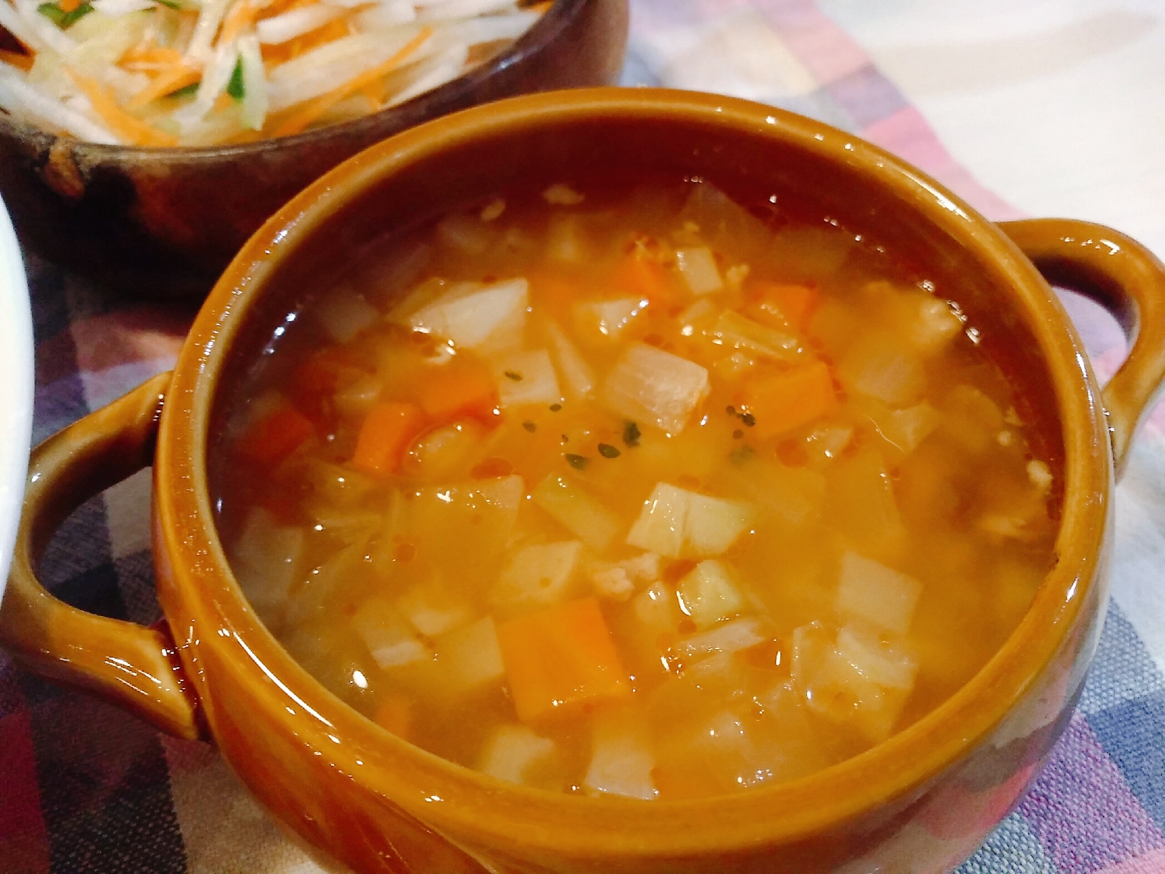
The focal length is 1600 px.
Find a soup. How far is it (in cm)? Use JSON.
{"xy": [637, 489], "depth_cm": 22.2}
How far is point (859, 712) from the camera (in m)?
0.198
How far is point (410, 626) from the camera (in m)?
0.208
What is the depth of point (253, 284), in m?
0.206
